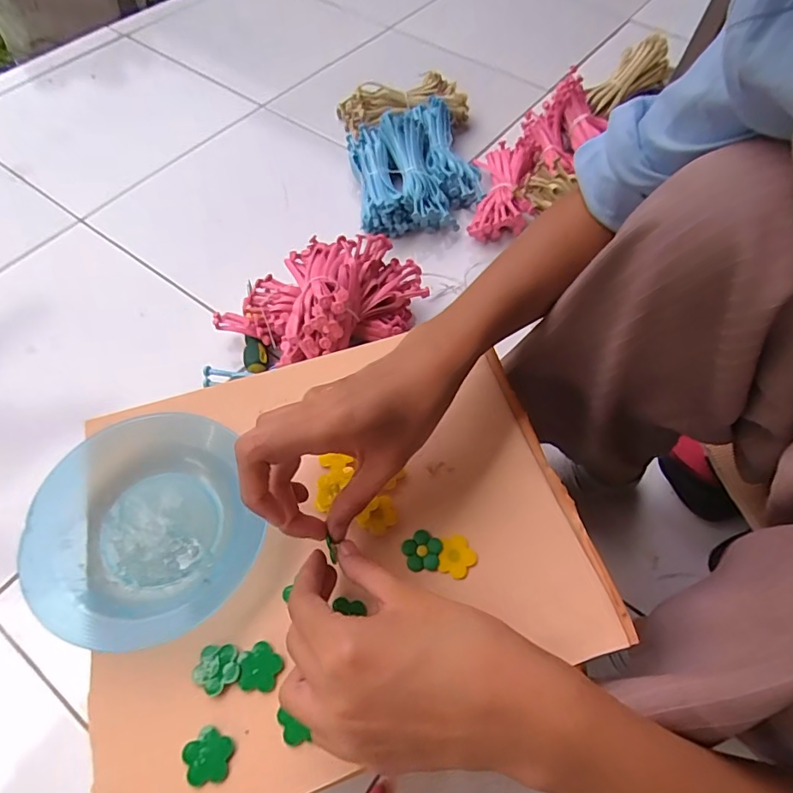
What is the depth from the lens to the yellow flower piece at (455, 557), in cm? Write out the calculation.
Edges: (457, 534), (457, 580)
Actual size across the view ≈ 2.7 cm
Size in the image = 580 − 534 = 46 px
Focal length ≈ 500 px
Depth = focal length × actual size / size in the image = 500 × 2.7 / 46 = 29.3 cm
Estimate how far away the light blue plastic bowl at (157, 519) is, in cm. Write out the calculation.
Edges: (21, 533), (264, 533)
Actual size across the view ≈ 14.0 cm
Size in the image = 264 − 21 = 243 px
Depth = focal length × actual size / size in the image = 500 × 14.0 / 243 = 28.8 cm
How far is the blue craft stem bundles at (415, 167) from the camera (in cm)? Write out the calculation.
Edges: (415, 105), (439, 230)
Actual size across the view ≈ 20.6 cm
Size in the image = √((439 − 415)² + (230 − 105)²) = 127 px
Depth = focal length × actual size / size in the image = 500 × 20.6 / 127 = 81.1 cm
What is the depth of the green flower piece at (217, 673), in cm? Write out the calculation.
Edges: (214, 645), (214, 697)
Actual size across the view ≈ 2.7 cm
Size in the image = 697 − 645 = 52 px
Depth = focal length × actual size / size in the image = 500 × 2.7 / 52 = 26.0 cm
